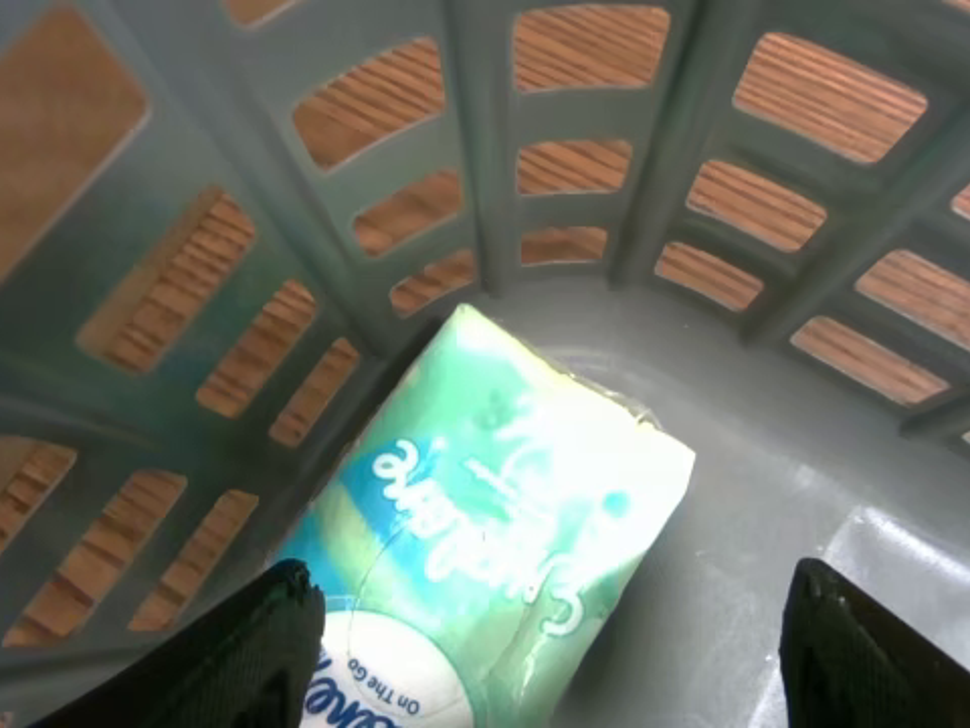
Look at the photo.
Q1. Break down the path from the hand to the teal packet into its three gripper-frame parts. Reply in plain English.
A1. Should be 0.007m to the left, 0.000m up and 0.015m forward.

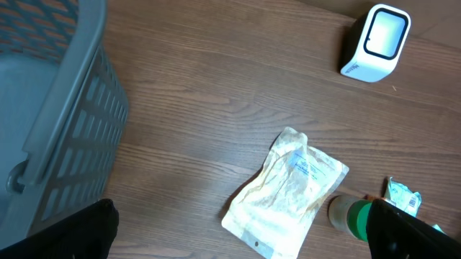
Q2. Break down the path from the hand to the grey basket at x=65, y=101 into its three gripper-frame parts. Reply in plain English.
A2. Should be 0.112m to the left, 0.021m up and 0.079m forward.

